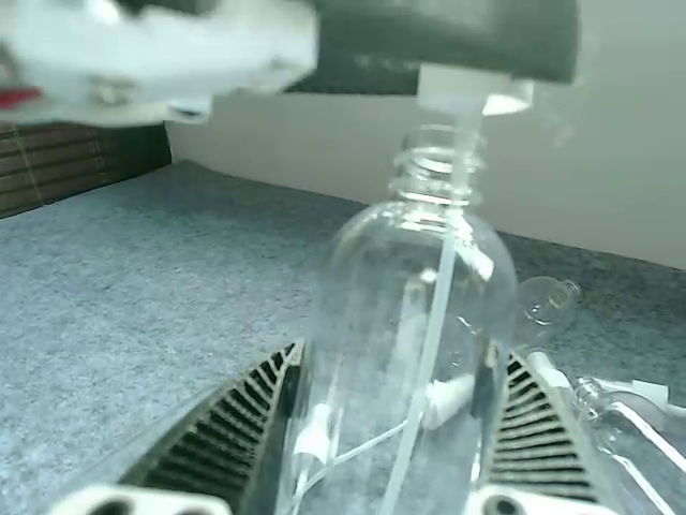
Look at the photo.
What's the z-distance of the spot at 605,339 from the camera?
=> 33.0 cm
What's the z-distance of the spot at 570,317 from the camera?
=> 35.5 cm
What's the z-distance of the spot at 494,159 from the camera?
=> 46.2 cm
